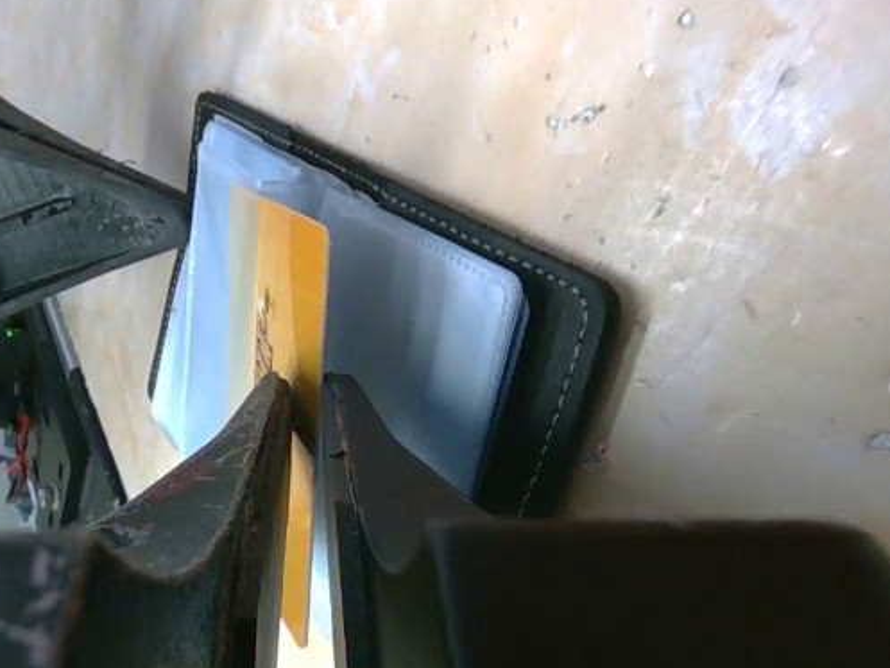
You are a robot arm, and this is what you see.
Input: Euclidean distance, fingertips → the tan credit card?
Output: 1.1 in
